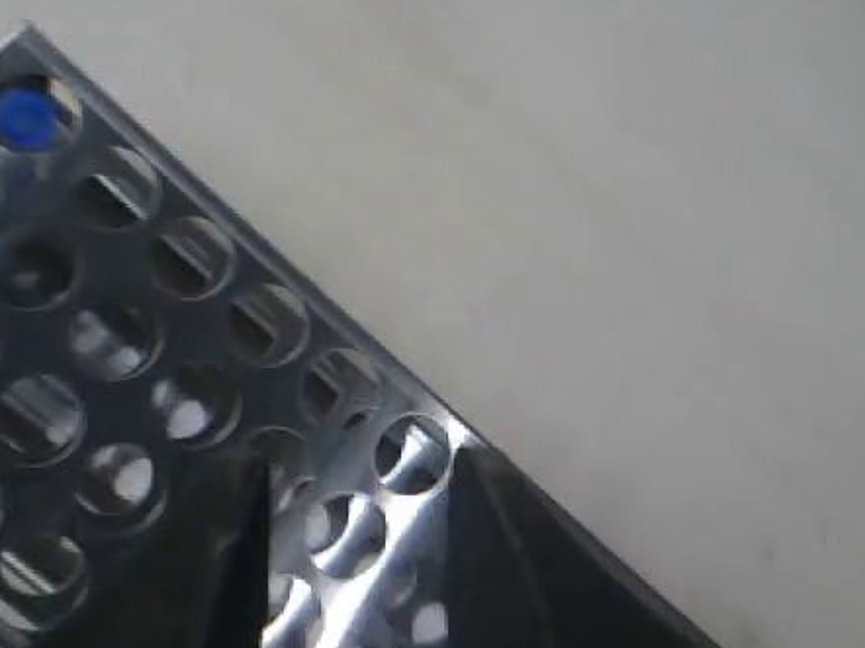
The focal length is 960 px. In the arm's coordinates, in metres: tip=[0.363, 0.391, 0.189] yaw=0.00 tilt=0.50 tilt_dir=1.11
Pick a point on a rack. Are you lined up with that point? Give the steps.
Rack: at (118, 265)
Going straight down, the gripper lands at: (236, 431)
Error right in the image ≈ -0.030 m
Error up in the image ≈ 0.040 m
Image right, in the arm's axes = (cos(yaw), sin(yaw)) = (cos(0.00), sin(0.00)) = (1.000, 0.000)
Image up, in the arm's axes = (-sin(yaw), cos(yaw)) = (0.000, 1.000)
Move = error right × image right + error up × image up = -0.030 × (1.000, 0.000) + 0.040 × (0.000, 1.000) = (-0.030, 0.040) m
New position = tip + move = (0.363, 0.391) + (-0.030, 0.040) = (0.333, 0.431) m
Length of the move = √((-0.030)² + 0.040²) = 0.050 m
Lined up (within 0.02 m)? 0.050 ≥ 0.02, so no
